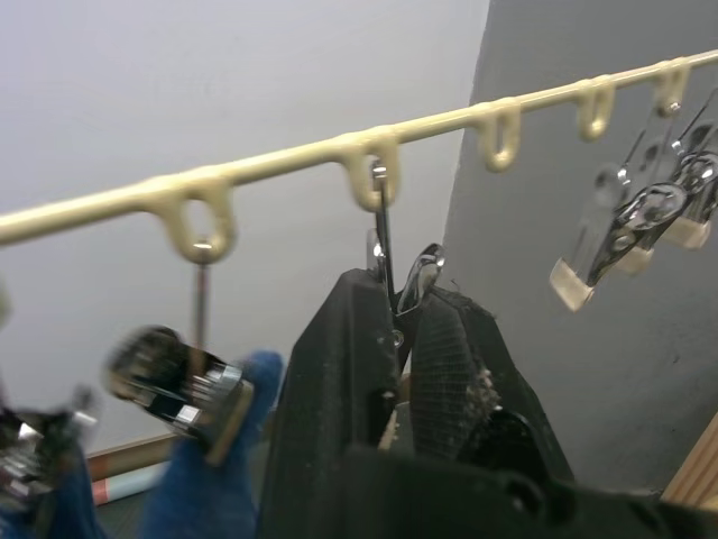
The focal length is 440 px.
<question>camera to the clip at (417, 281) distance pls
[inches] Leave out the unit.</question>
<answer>4.2</answer>
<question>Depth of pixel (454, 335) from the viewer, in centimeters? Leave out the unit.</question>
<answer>7.8</answer>
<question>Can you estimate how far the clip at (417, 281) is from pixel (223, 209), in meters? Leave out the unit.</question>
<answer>0.048</answer>
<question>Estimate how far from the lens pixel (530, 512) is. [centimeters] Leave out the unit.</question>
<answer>5.3</answer>
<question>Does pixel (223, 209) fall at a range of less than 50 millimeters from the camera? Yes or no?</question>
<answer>no</answer>
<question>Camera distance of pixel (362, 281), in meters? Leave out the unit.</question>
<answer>0.088</answer>
